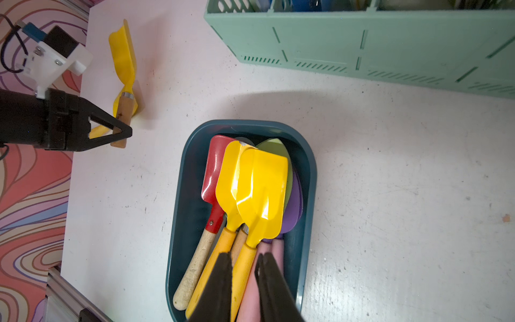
If a torch held at the camera lights two identical objects, which ends up lit more weakly, the yellow handle located at [228, 235] or the brown wooden handle located at [126, 103]?
the brown wooden handle
To bring the teal storage box located at [451, 49] to the middle of the view, should the viewport pan left or right?
right
Numbering them 1 and 2 from the left in this photo, which gets number 1, the yellow handle located at [228, 235] or the brown wooden handle located at [126, 103]?
the brown wooden handle
Suppose the camera faces due south. Is the yellow handle located at [228, 235] on the east or west side of the brown wooden handle located at [126, 103]?
west
First claim: the yellow handle located at [228, 235] is not nearer the camera than the brown wooden handle located at [126, 103]. Second claim: the brown wooden handle located at [126, 103] is not nearer the camera than the yellow handle located at [228, 235]. Which is mistaken, the first claim or the second claim?
the first claim
